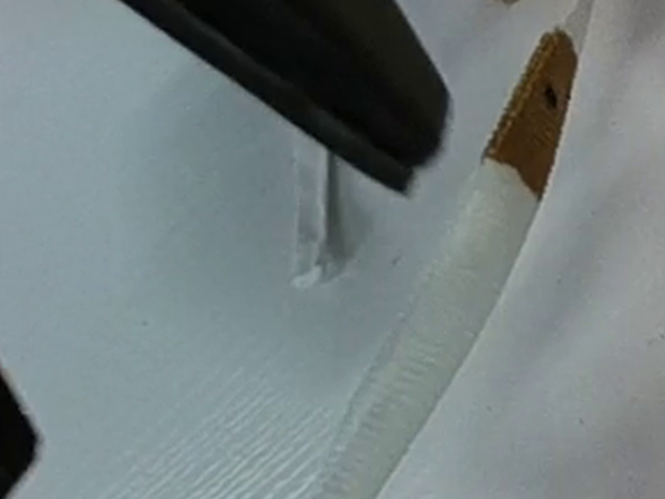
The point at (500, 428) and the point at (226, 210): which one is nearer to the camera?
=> The point at (500, 428) is closer to the camera.
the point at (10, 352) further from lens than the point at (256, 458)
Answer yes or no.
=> Yes.
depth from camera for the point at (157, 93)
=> About 25.8 centimeters.
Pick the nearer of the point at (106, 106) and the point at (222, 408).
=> It looks like the point at (222, 408) is nearer.
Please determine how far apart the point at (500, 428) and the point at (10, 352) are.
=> Close to 15.7 centimeters.
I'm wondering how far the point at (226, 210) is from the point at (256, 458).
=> Looks like 7.4 centimeters.
